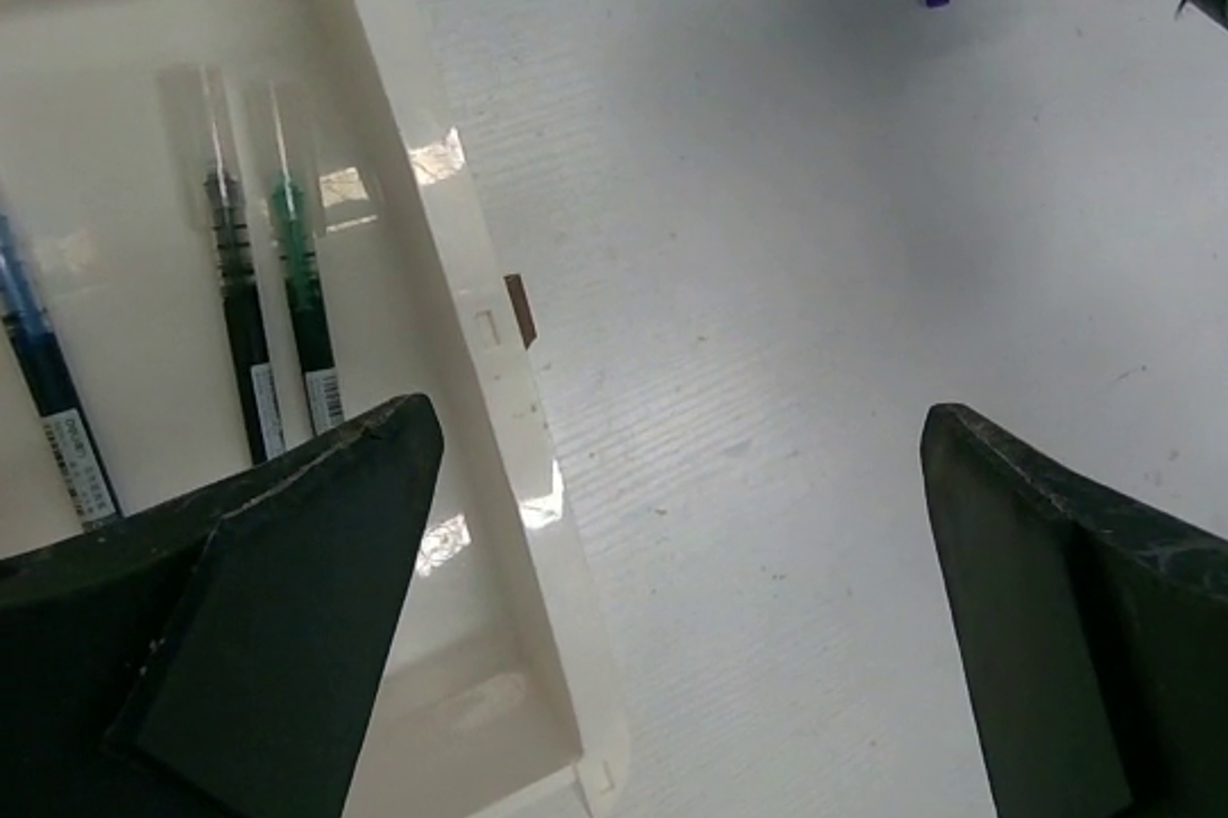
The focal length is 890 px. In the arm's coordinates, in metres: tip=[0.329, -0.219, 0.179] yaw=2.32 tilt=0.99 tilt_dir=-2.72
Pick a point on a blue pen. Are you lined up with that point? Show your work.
Blue pen: at (41, 379)
Where the gripper would land, going straight down: (541, 397)
Offset right in the picture ≈ -0.118 m
Offset up in the picture ≈ 0.004 m
Picture right, in the arm's axes = (cos(yaw), sin(yaw)) = (cos(2.32), sin(2.32)) = (-0.681, 0.732)
Picture up, in the arm's axes = (-sin(yaw), cos(yaw)) = (-0.732, -0.681)
Move = offset right * picture right + offset up * picture up = -0.118 * (-0.681, 0.732) + 0.004 * (-0.732, -0.681) = (0.077, -0.089) m
Goal = tip + move = (0.329, -0.219) + (0.077, -0.089) = (0.406, -0.308) m
Distance to move = sqrt(0.077^2 + (-0.089)^2) = 0.118 m
Lined up (within 0.02 m)? 0.118 >= 0.02, so no
